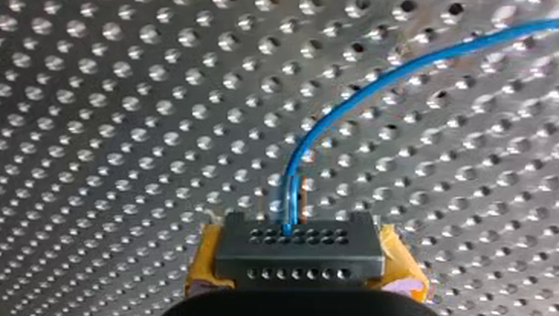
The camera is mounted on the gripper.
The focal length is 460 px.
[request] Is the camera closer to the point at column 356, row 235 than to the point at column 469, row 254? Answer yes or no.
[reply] Yes.
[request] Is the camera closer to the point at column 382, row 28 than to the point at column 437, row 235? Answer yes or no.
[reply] Yes.
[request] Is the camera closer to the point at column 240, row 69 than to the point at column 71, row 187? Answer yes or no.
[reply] Yes.
